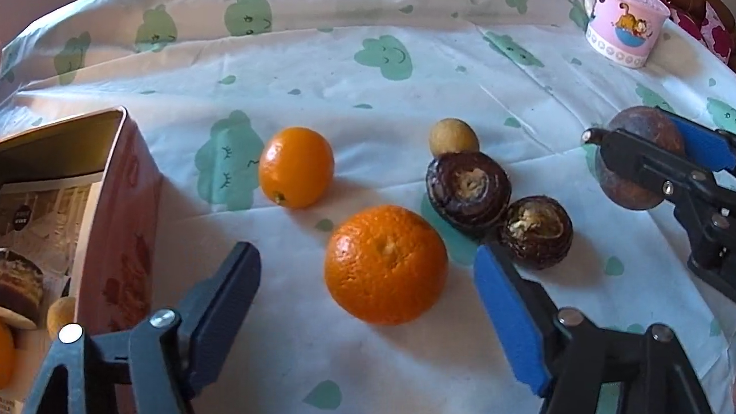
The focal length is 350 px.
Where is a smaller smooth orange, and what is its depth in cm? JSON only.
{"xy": [296, 167], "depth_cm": 15.1}
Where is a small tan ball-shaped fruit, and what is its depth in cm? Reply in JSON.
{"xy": [453, 136], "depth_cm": 17.6}
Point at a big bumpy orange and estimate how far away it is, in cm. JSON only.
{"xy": [385, 263], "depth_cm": 11.1}
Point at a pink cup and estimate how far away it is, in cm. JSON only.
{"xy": [625, 27], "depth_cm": 28.3}
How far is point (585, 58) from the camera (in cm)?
30.6
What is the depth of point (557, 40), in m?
0.325
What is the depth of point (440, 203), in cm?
15.6
